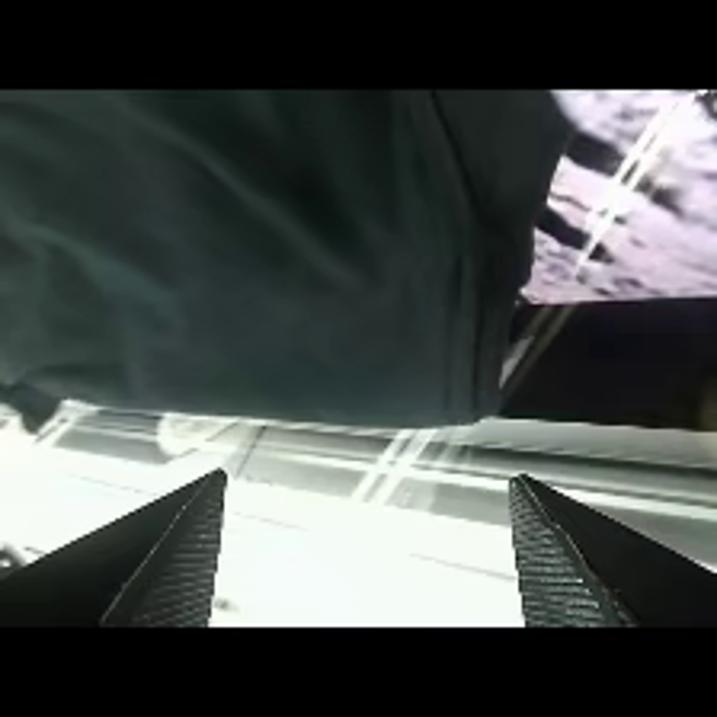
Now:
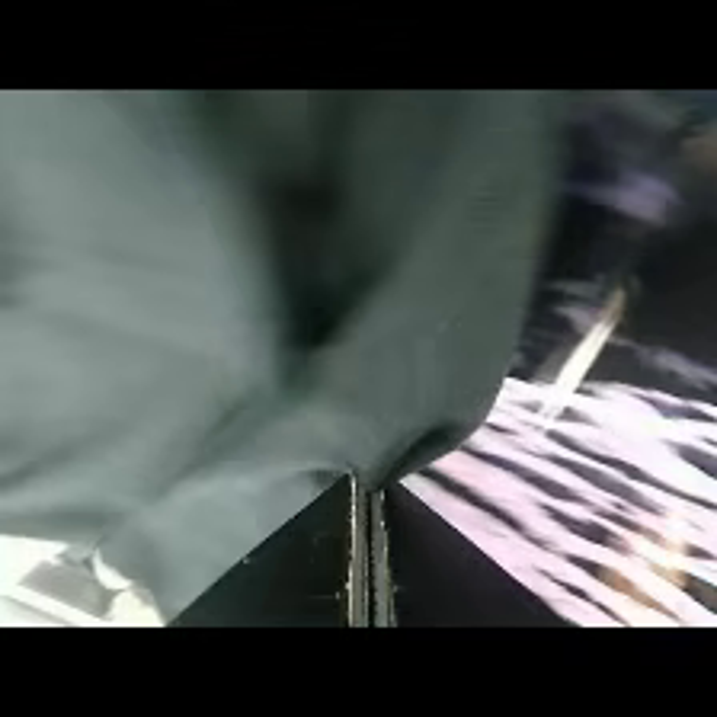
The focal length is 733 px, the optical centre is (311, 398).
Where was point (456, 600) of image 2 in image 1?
on the gripper
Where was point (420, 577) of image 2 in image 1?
on the gripper
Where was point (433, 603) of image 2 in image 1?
on the gripper
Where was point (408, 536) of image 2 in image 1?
on the gripper
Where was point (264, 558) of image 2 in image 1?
on the gripper
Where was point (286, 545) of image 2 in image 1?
on the gripper
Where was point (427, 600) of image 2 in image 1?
on the gripper
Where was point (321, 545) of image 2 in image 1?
on the gripper
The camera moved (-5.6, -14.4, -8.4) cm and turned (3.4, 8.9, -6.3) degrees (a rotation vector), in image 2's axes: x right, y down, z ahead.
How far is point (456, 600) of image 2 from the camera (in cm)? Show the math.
Same point in image 1: it moves with the camera, so can't triangulate
Depth ≈ 11.0 cm
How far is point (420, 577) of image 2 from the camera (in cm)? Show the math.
Same point in image 1: it moves with the camera, so can't triangulate
Depth ≈ 11.9 cm
